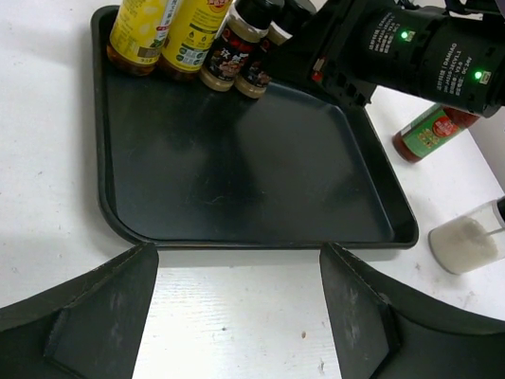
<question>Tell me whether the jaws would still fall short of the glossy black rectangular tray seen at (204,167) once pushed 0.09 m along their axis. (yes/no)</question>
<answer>yes</answer>
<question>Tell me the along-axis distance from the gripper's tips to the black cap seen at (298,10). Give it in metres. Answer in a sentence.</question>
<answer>The along-axis distance from the fingertips to the black cap seen at (298,10) works out to 0.264 m.</answer>
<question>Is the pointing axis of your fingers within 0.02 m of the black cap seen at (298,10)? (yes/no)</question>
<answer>no</answer>
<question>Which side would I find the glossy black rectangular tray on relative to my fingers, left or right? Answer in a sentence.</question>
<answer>In the photo, the glossy black rectangular tray is found to the left of the gripper.</answer>
